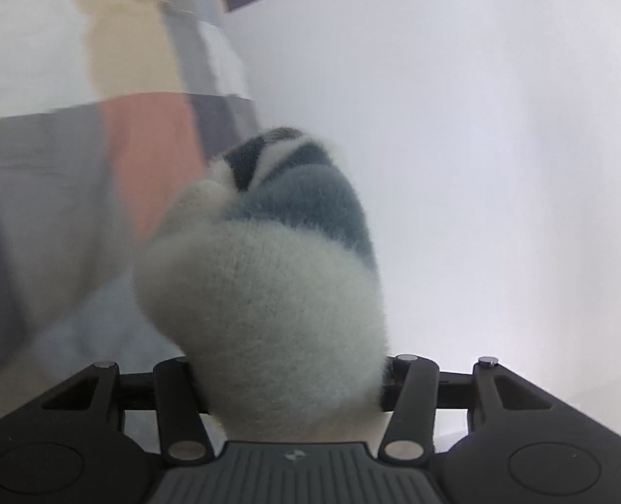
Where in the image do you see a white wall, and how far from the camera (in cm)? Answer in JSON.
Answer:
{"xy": [494, 145], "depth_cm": 122.0}

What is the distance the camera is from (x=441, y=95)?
1.20 metres

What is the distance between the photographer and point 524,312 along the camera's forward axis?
1409 millimetres

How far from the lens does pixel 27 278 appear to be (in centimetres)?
20.7

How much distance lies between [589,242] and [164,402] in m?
1.71

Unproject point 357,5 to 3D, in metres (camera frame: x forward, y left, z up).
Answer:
(1.131, -0.176, 0.896)

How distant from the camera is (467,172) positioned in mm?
1270

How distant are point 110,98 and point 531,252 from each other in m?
1.49

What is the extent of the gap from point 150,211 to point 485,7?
1.36 meters

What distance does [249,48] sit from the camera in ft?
4.08

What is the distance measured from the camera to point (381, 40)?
116.5cm

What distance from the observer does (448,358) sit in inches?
60.08

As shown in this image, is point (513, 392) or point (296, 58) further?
point (296, 58)

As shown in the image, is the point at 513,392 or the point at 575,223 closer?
the point at 513,392

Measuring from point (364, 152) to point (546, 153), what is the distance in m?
0.72

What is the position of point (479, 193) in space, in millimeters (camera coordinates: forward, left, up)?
(1289, -635, 219)

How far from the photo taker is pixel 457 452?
0.06 m

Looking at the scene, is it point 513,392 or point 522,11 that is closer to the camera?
point 513,392
